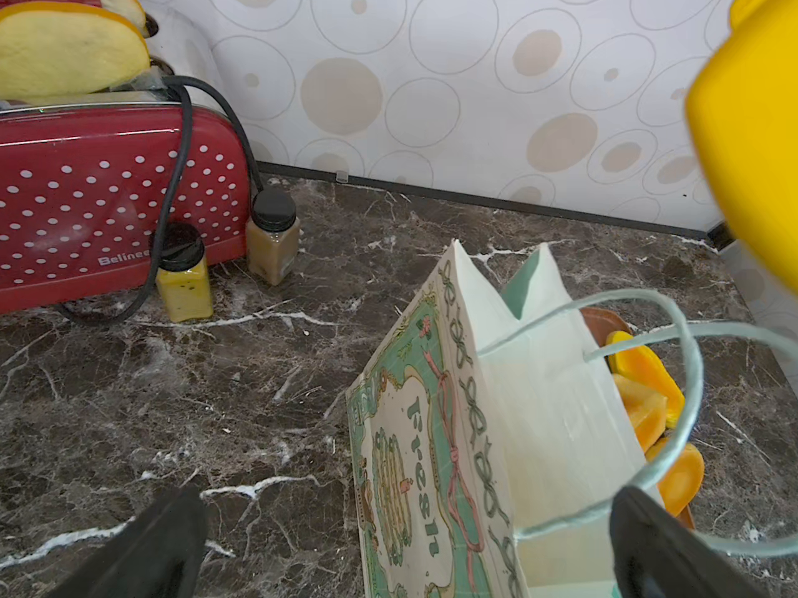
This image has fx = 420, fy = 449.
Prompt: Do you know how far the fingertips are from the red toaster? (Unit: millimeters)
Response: 365

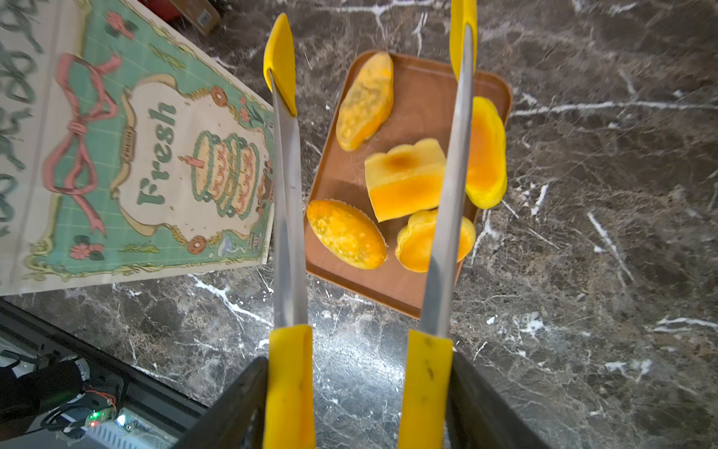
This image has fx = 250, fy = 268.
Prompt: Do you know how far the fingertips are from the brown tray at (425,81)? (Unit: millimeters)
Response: 356

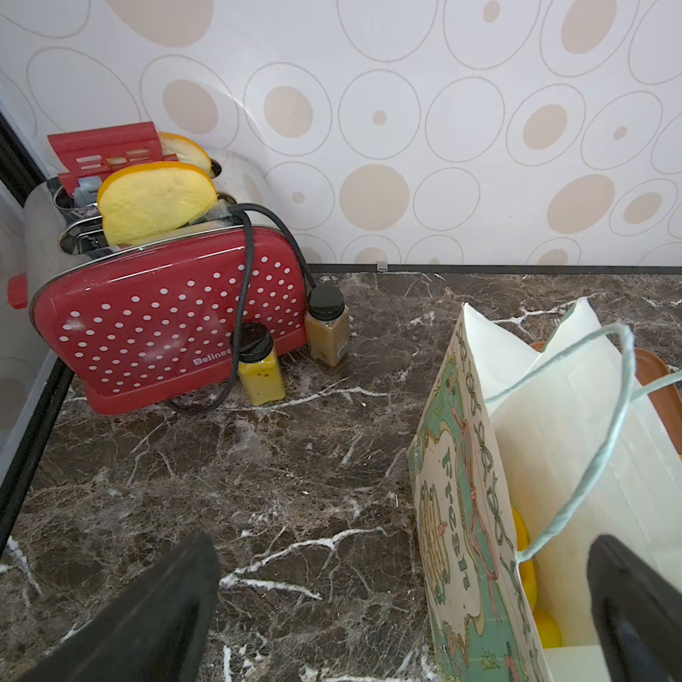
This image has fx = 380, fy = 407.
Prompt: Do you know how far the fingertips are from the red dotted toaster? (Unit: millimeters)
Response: 366

